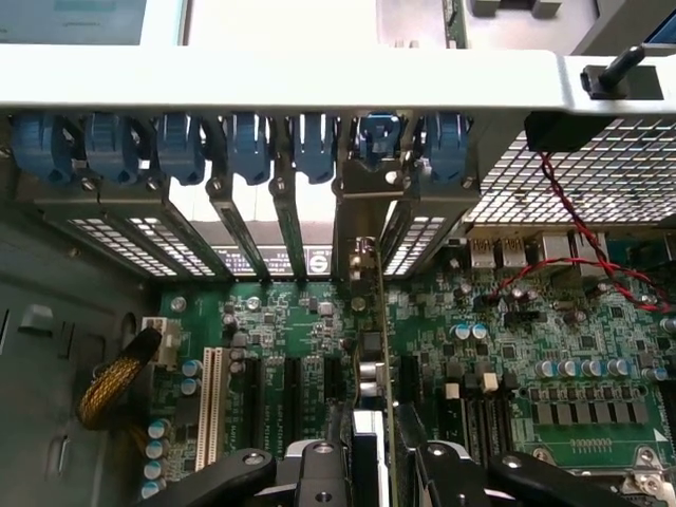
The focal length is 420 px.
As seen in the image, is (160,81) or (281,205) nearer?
(160,81)

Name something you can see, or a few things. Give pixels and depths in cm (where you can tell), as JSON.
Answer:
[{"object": "green motherboard", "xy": [528, 329], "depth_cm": 23.3}, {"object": "gpu", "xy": [381, 317]}]

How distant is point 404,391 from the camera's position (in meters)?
0.219

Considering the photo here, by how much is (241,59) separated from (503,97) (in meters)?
0.062

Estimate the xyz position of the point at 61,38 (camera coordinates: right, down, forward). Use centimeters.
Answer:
(-17.6, -14.1, 26.3)

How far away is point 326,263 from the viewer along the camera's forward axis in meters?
0.238

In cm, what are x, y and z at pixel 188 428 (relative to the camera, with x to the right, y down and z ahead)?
(-7.6, 8.7, 21.1)

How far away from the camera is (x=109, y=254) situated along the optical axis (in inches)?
7.02

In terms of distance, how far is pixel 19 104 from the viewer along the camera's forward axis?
0.304 ft

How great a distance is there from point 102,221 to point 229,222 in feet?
0.142

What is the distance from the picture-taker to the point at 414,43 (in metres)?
0.272

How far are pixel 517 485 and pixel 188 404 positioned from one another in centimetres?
16.8

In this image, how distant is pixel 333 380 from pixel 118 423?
0.105m

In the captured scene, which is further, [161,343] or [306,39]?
[306,39]

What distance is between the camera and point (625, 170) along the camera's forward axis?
6.38 inches

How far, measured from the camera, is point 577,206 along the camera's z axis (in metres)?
0.196

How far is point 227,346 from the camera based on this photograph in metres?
0.225

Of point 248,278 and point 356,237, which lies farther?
point 248,278
